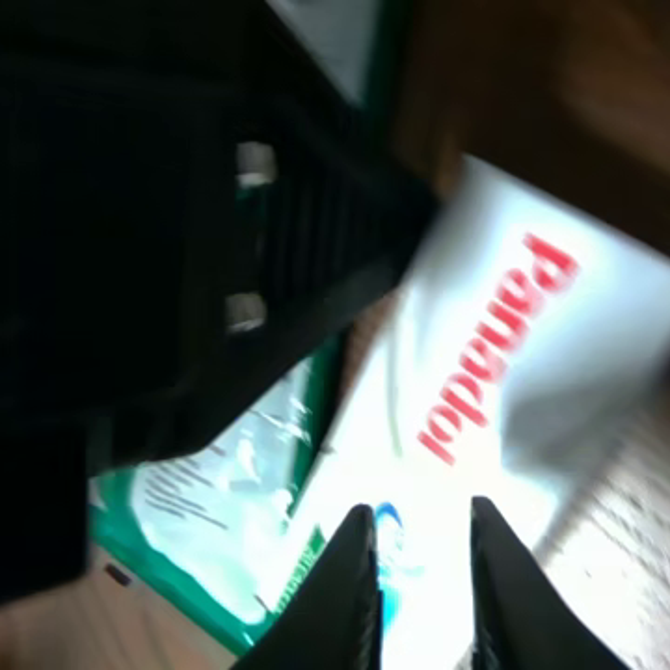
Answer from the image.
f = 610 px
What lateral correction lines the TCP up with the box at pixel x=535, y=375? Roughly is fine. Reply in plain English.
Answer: 3 centimeters right, more or less.
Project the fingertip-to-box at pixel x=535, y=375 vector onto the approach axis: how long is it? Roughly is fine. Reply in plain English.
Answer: It's 4 centimeters.
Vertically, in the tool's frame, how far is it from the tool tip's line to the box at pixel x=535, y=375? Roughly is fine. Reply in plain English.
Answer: Go 1 centimeter up.
